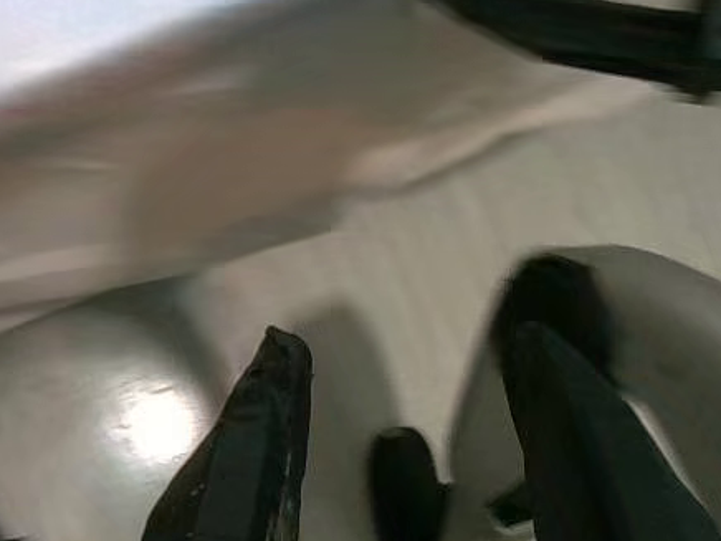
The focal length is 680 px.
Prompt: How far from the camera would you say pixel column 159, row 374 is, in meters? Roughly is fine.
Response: Maybe 0.57 m.

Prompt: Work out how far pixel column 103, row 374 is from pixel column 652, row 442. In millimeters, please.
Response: roughly 542 mm

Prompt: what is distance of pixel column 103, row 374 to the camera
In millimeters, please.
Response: The depth is 555 mm.

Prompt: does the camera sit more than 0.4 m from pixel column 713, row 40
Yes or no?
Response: no

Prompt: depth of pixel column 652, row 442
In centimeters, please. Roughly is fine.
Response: Depth: 8 cm.

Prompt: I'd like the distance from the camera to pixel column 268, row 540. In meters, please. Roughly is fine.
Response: The depth is 0.07 m.

